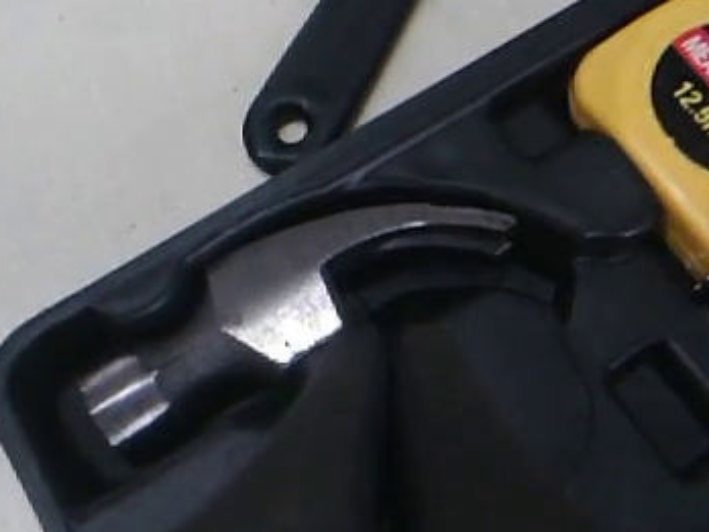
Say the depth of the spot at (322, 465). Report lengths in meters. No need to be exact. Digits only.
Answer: 0.09
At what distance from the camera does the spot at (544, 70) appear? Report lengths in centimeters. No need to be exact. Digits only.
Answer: 23
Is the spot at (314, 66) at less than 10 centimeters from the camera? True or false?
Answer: false
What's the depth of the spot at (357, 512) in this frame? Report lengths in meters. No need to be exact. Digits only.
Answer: 0.08
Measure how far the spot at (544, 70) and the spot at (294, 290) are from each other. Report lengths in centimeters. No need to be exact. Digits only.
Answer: 8
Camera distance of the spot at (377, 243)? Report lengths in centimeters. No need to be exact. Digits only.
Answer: 22
